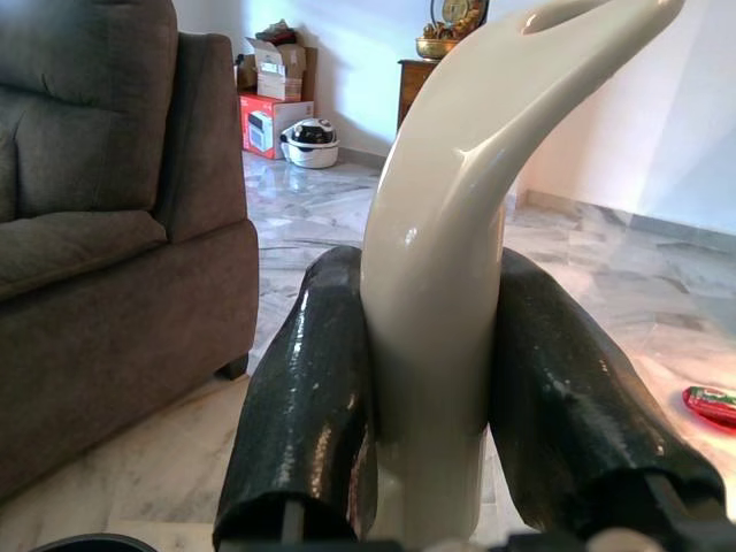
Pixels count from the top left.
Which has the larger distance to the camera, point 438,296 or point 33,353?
point 33,353
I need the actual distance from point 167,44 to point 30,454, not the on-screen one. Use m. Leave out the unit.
0.75
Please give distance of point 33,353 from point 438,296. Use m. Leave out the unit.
0.91
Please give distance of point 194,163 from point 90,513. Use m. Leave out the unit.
0.69
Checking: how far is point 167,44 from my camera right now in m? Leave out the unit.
0.81
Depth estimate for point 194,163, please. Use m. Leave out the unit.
0.88
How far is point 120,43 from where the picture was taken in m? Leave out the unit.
0.77
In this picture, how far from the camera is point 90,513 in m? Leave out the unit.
0.88
